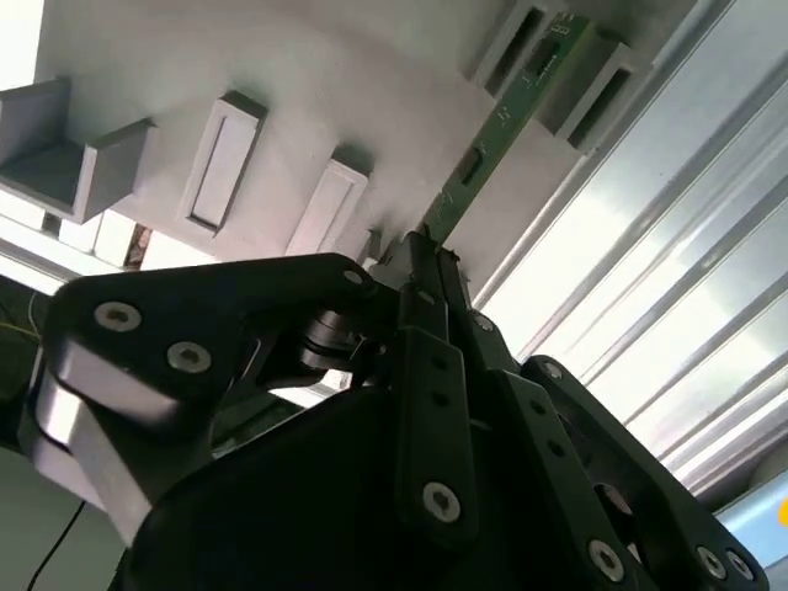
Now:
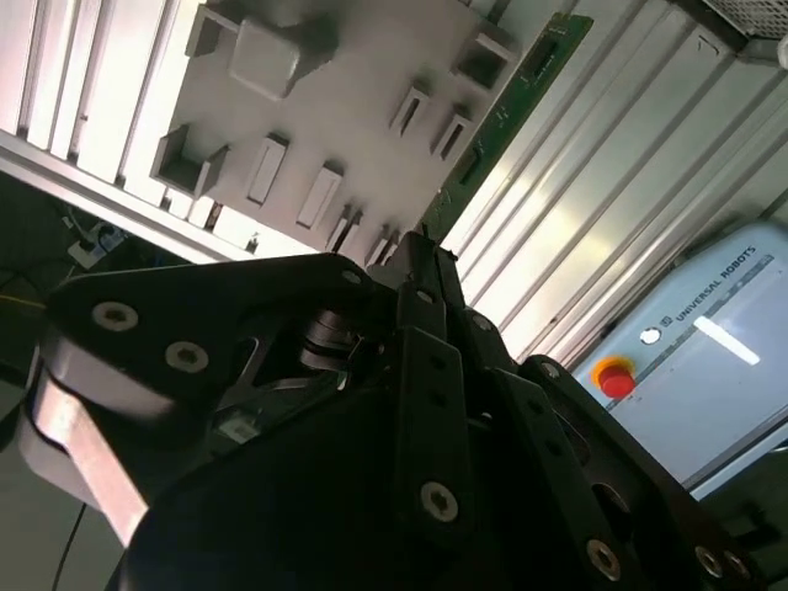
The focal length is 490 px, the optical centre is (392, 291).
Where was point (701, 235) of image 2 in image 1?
out of view
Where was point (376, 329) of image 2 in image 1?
on the gripper
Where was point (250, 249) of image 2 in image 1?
hidden
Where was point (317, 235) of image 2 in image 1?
hidden
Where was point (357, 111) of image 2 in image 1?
[401, 48]
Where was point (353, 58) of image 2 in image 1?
out of view
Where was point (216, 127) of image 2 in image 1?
[126, 85]
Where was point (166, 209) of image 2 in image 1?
[55, 235]
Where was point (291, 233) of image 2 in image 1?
hidden
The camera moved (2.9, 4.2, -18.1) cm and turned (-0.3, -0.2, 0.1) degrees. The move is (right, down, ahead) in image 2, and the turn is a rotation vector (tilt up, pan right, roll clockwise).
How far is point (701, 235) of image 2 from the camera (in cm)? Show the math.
Same point in image 1: out of view, so can't triangulate
Estimated depth ~ 41.1 cm
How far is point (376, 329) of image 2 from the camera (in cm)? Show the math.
Same point in image 1: it moves with the camera, so can't triangulate
Estimated depth ~ 11.7 cm
